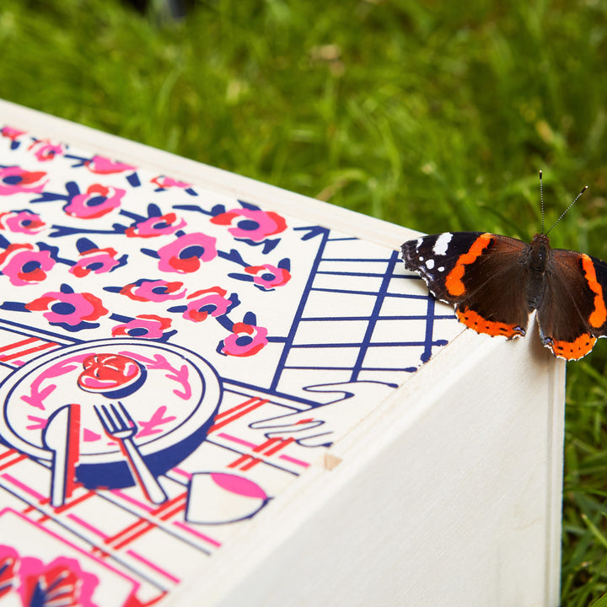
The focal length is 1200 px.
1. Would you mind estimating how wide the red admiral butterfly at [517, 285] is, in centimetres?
Somewhere near 5.3 cm.
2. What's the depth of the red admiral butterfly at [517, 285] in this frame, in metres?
I'd estimate 0.294 m.
